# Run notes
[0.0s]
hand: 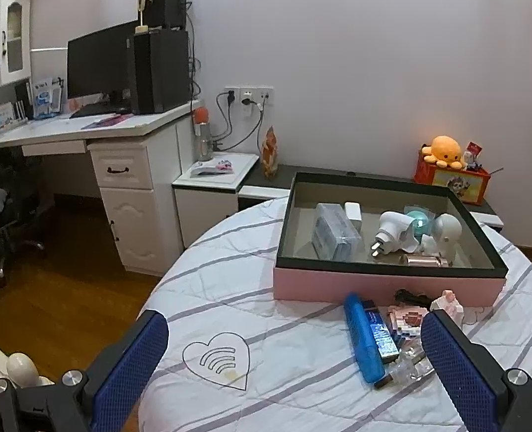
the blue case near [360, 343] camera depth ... 26.4 cm
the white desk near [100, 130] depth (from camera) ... 106.9 cm
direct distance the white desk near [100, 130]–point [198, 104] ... 53.5 cm
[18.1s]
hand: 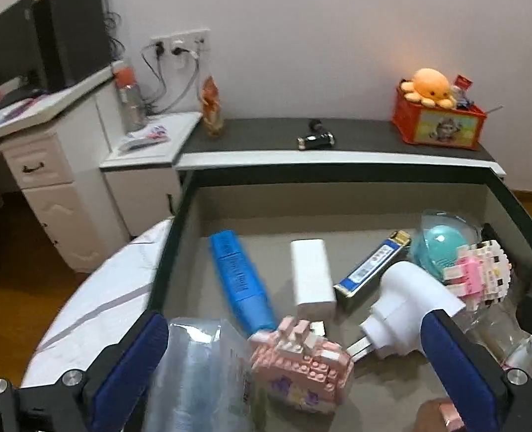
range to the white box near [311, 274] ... 18.0 cm
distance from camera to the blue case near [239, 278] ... 21.1 cm
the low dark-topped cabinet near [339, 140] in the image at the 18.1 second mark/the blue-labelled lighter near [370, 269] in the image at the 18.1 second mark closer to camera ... the blue-labelled lighter
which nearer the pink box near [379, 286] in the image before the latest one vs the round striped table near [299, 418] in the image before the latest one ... the round striped table
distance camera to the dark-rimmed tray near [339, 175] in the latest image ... 25.1 cm
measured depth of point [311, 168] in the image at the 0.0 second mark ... 152.1 cm
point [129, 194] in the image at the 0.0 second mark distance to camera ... 119.0 cm
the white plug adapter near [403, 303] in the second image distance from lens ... 15.5 cm
